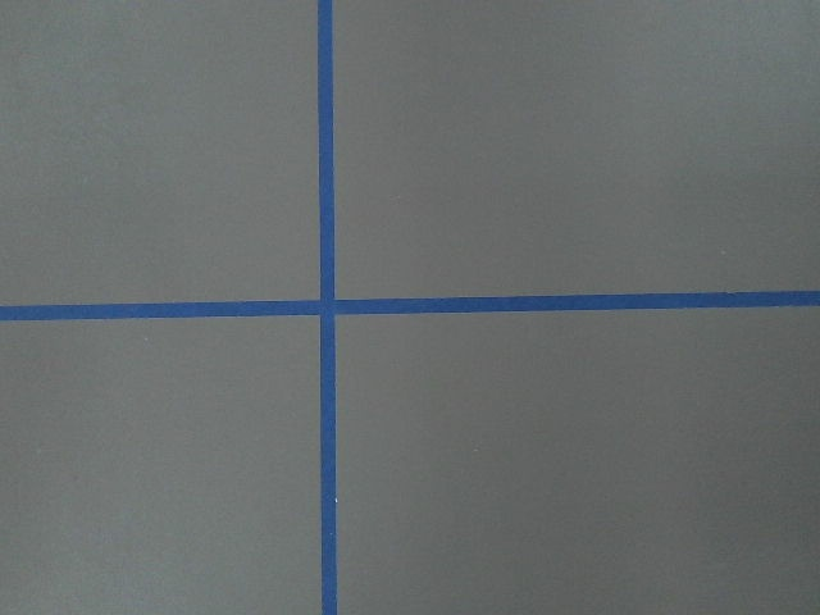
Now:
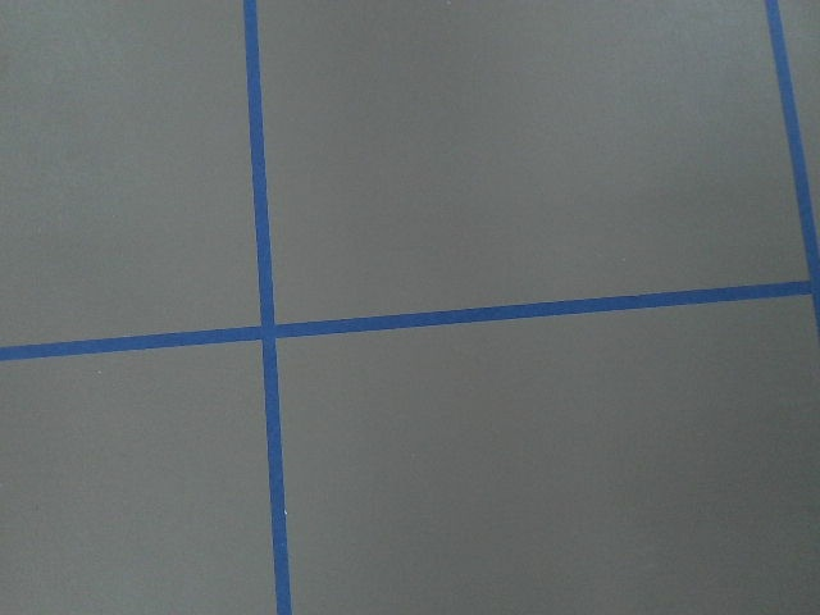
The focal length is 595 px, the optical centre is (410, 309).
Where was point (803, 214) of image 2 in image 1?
out of view
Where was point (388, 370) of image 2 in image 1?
[455, 357]
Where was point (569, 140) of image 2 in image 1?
[673, 114]
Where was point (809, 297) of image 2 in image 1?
out of view
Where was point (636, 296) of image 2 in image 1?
[733, 294]
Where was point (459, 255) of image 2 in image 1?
[540, 236]
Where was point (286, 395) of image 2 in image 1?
[343, 376]
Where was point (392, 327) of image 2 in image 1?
[462, 310]
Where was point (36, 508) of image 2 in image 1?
[75, 476]
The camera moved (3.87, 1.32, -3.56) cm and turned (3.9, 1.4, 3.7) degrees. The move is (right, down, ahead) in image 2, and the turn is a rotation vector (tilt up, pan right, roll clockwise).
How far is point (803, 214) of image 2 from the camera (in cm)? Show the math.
Match in image 1: out of view, so can't triangulate
Depth ≈ 43.6 cm
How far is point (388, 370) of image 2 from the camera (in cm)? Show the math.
Match in image 1: (455, 357)
Lens distortion: small
With the camera's turn undone = (455, 357) rotated by (-3.9, -1.4, -3.7) degrees = (445, 395)
Parallax in x = 445 - 388 = 57 px
Pixels from centre = 445 - 410 = 35 px
Depth = (focal length × move right - pixels from centre × move ahead) / parallax = (595 × 3.87 - 35 × (-3.56)) / 57 = (2302.65 - (-124.6)) / 57 = 2427.25 / 57 = 42.6 cm
